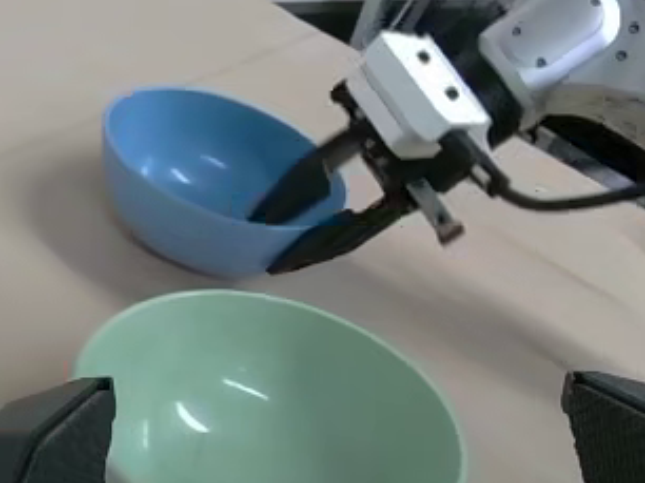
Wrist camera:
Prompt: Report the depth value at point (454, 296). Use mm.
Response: around 521 millimetres

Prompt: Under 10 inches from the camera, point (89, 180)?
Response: nope

